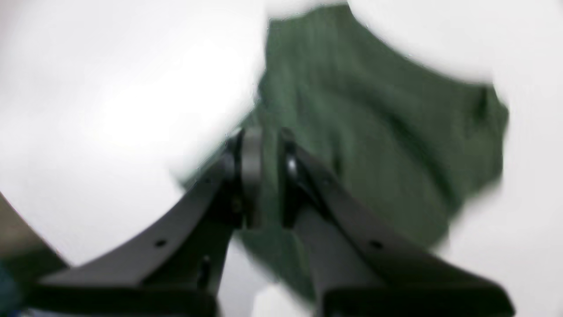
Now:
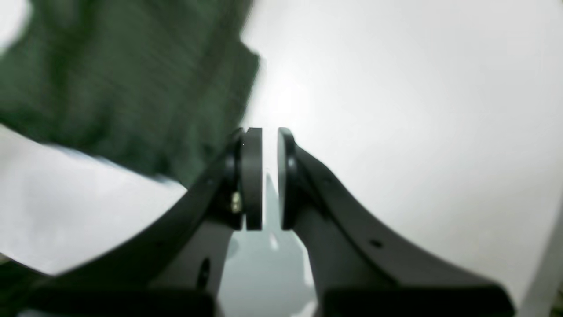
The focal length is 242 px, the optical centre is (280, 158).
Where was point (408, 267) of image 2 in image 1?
on the gripper
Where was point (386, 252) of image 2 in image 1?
on the gripper
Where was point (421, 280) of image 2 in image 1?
on the gripper
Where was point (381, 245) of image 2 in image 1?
on the gripper
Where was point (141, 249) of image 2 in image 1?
on the gripper
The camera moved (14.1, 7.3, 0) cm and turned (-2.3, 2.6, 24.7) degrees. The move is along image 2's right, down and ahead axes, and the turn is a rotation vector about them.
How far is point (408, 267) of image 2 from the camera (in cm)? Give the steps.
Same point in image 1: it moves with the camera, so can't triangulate
Depth by eye ≈ 5.0 cm
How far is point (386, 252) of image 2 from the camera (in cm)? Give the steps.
Same point in image 1: it moves with the camera, so can't triangulate
Depth by eye ≈ 5.4 cm
